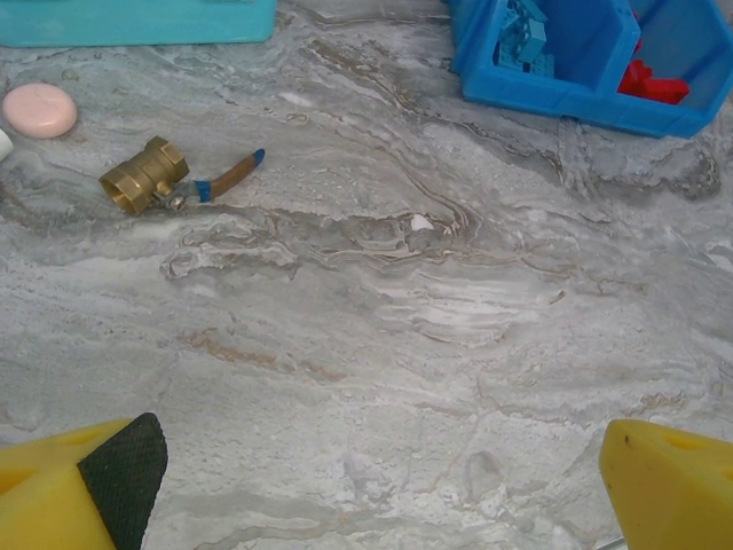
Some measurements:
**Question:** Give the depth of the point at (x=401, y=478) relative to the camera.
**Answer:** 320 millimetres

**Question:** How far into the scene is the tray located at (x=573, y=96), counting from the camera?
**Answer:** 486 millimetres

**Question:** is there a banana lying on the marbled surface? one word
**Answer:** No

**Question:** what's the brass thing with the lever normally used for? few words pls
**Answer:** Opening or shutting off fluid flow

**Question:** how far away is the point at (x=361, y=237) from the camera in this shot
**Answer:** 399 millimetres

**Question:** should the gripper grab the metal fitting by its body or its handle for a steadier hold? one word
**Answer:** Body

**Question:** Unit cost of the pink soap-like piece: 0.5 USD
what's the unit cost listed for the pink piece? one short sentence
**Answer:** The listed unit cost is 0.5 USD.

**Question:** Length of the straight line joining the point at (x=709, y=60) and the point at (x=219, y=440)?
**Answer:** 658 millimetres

